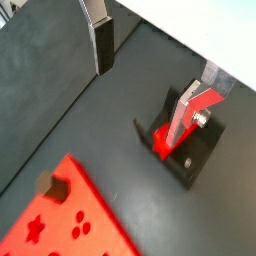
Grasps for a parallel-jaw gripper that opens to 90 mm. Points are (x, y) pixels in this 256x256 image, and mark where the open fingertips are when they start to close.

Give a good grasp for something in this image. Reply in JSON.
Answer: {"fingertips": [[49, 208], [61, 170]]}

